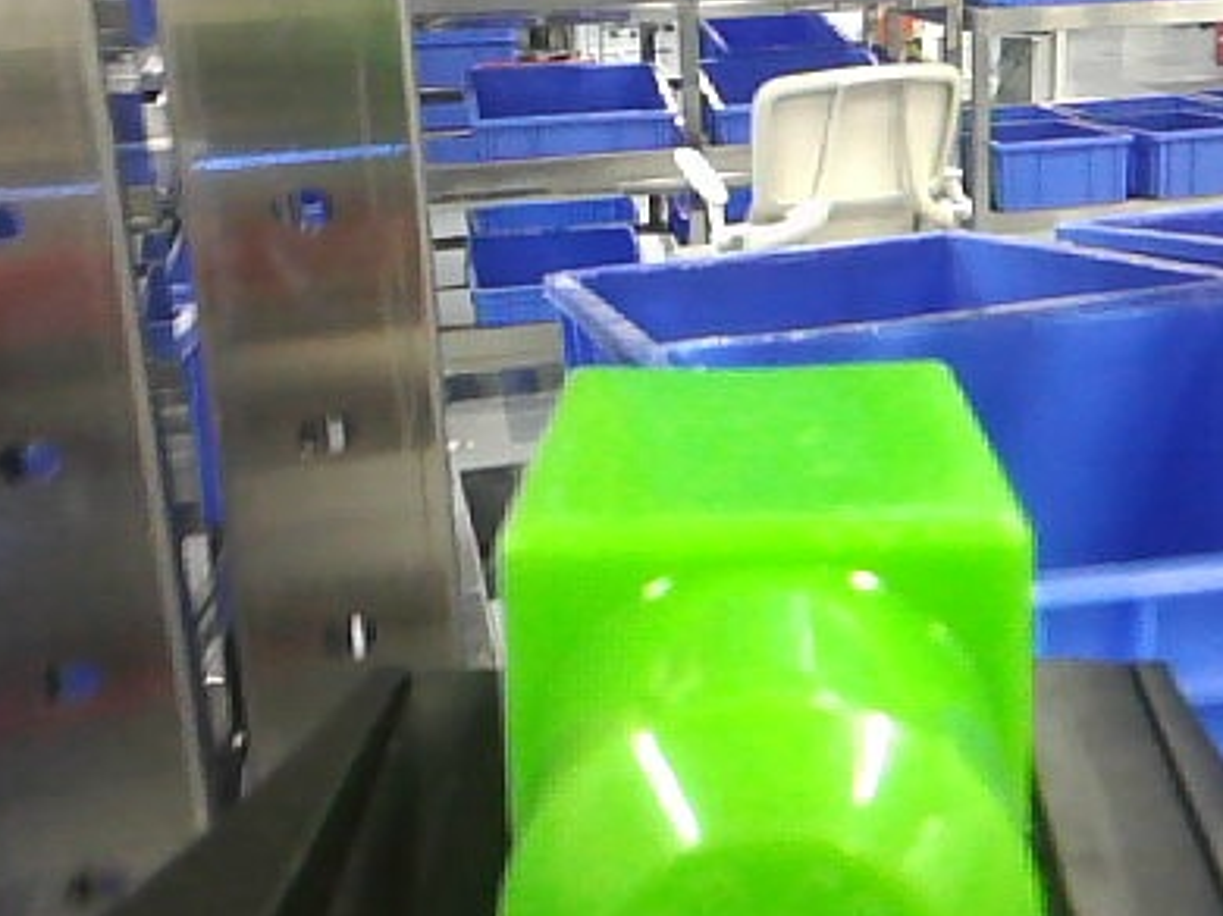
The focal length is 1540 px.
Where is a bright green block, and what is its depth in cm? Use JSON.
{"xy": [772, 911], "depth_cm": 7.5}
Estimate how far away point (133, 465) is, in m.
0.30
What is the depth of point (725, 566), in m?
0.09
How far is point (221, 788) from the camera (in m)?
0.34
